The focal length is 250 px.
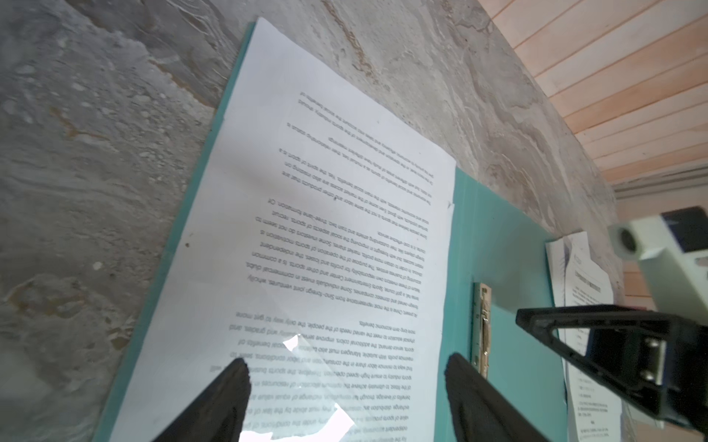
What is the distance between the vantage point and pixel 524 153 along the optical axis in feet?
1.210

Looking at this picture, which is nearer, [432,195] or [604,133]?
[432,195]

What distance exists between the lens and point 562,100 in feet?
1.628

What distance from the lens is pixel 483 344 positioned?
0.244 meters

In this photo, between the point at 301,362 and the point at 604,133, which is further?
the point at 604,133

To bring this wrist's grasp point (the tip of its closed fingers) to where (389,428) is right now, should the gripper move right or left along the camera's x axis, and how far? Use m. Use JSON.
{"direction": "right", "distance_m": 0.032}

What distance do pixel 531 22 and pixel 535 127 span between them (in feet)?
0.497

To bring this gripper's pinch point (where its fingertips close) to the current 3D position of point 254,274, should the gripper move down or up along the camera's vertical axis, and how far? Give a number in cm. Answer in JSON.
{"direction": "up", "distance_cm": 2.6}

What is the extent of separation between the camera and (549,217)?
0.392 m

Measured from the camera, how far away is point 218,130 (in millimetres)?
142

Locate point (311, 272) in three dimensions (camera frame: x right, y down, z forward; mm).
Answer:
(-23, 27, 162)

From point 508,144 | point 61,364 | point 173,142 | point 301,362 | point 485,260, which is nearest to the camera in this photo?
point 61,364

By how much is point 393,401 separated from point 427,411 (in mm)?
39

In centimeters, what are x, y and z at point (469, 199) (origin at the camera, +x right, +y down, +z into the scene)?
(13.4, -3.0, 27.1)

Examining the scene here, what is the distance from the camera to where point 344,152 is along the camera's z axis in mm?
188

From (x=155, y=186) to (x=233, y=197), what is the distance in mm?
36

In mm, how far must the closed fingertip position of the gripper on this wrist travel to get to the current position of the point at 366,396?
99

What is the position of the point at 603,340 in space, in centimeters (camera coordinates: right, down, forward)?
(21.5, 8.8, 20.6)

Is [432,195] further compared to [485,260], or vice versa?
[485,260]

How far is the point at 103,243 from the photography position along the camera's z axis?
4.37 inches

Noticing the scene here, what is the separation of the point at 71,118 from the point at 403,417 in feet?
0.842

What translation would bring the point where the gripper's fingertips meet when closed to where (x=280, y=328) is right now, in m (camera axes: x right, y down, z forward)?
(-0.038, 0.005, 0.053)

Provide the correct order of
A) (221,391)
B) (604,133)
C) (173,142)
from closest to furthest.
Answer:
(221,391) → (173,142) → (604,133)

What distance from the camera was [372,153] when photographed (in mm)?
203

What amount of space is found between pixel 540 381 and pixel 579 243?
26.9 centimetres

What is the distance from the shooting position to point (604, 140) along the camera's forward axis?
0.562 metres

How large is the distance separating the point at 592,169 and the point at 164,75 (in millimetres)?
789
